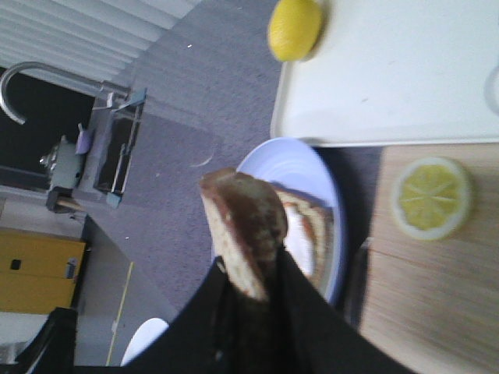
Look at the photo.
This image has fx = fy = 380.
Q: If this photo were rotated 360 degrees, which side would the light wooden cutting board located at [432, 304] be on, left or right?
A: right
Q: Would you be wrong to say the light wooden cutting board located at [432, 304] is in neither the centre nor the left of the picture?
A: no
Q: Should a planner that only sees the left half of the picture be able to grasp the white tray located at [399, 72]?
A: no
